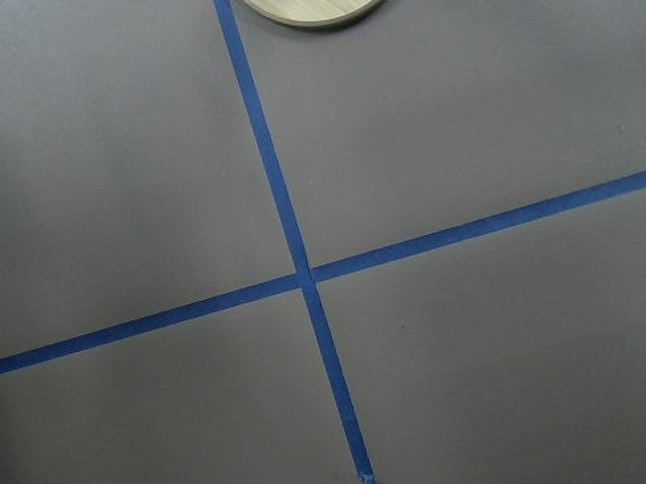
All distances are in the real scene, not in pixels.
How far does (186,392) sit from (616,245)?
27.9 centimetres

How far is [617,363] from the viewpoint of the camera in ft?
1.25

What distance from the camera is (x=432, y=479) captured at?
39.2cm

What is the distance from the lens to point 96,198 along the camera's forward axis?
1.298 ft

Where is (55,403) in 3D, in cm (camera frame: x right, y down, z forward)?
(-17.8, 10.8, 40.5)

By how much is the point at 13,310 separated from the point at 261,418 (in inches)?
7.07

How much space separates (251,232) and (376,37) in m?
0.14

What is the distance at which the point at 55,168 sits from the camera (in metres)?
0.40

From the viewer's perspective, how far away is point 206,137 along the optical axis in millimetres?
389

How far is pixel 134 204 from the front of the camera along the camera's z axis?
394 millimetres

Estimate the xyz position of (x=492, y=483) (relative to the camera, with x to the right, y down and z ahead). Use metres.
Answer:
(0.103, 0.148, 0.390)

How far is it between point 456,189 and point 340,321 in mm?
108

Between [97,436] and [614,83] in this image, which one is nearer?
[614,83]

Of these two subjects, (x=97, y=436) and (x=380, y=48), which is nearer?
(x=380, y=48)

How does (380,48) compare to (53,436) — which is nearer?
(380,48)

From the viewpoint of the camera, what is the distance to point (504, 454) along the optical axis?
0.39 metres

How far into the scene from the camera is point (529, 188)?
37.9 cm

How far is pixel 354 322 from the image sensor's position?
0.39m

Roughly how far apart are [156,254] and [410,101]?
18.7 centimetres

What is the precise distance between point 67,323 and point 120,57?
17.8 centimetres

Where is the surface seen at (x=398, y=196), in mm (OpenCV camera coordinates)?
(46, -28, 384)
